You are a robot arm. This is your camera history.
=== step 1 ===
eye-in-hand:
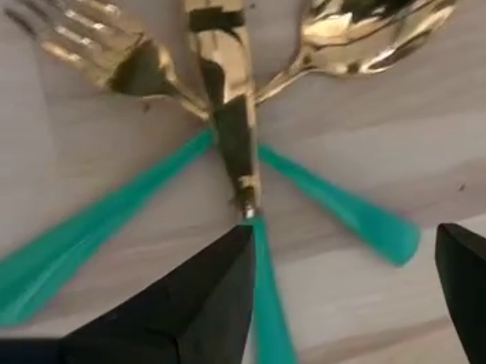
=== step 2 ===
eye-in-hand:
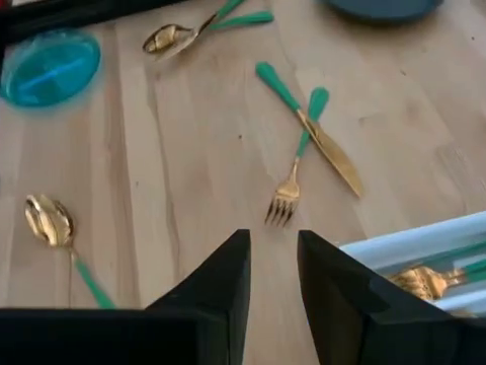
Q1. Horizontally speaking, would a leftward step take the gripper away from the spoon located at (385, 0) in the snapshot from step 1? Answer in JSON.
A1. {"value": true}

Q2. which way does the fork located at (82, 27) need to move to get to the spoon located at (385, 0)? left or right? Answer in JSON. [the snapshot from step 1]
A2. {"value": "right"}

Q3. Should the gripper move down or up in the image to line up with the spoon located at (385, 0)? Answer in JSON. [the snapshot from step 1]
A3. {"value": "up"}

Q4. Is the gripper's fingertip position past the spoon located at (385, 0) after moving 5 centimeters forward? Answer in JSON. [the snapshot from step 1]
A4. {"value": false}

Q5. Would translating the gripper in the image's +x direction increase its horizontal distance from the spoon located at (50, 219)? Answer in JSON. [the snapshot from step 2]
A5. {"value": true}

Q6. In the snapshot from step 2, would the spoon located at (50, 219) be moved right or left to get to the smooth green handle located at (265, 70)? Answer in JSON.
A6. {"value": "right"}

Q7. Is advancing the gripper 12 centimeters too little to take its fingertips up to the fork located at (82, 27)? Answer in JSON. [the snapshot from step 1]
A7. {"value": false}

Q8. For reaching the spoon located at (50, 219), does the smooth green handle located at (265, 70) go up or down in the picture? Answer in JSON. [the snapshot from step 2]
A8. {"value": "down"}

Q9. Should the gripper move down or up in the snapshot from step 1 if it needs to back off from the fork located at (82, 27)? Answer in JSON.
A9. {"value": "down"}

